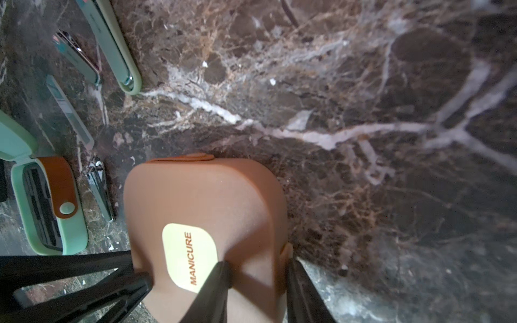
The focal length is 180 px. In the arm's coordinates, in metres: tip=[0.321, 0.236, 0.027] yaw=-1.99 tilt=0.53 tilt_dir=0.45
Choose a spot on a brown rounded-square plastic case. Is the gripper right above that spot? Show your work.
Brown rounded-square plastic case: pixel (223, 196)
Going straight down, the gripper lands at: (257, 269)
Gap right in the picture ~ -0.013 m
Gap up in the picture ~ 0.037 m
Picture right, in the arm's axes = (cos(yaw), sin(yaw)) = (cos(-1.99), sin(-1.99)) = (-0.407, -0.913)
Picture up, in the arm's axes = (-sin(yaw), cos(yaw)) = (0.913, -0.407)
Move = gap right * picture right + gap up * picture up = -0.013 * (-0.407, -0.913) + 0.037 * (0.913, -0.407) = (0.039, -0.003) m
Goal = tip + move = (0.321, 0.236) + (0.039, -0.003) = (0.360, 0.233) m
Length of the move = sqrt(0.039**2 + (-0.003)**2) = 0.039 m
Lined up (within 0.02 m)? 0.039 >= 0.02, so no
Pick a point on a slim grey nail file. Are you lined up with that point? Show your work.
Slim grey nail file: pixel (54, 89)
Going straight down, the gripper lands at: (257, 269)
Gap right in the picture ~ -0.237 m
Gap up in the picture ~ 0.110 m
Picture right, in the arm's axes = (cos(yaw), sin(yaw)) = (cos(-1.99), sin(-1.99)) = (-0.407, -0.913)
Picture up, in the arm's axes = (-sin(yaw), cos(yaw)) = (0.913, -0.407)
Move = gap right * picture right + gap up * picture up = -0.237 * (-0.407, -0.913) + 0.110 * (0.913, -0.407) = (0.197, 0.172) m
Goal = tip + move = (0.321, 0.236) + (0.197, 0.172) = (0.518, 0.408) m
Length of the move = sqrt(0.197**2 + 0.172**2) = 0.262 m
Lined up (within 0.02 m)? 0.262 >= 0.02, so no
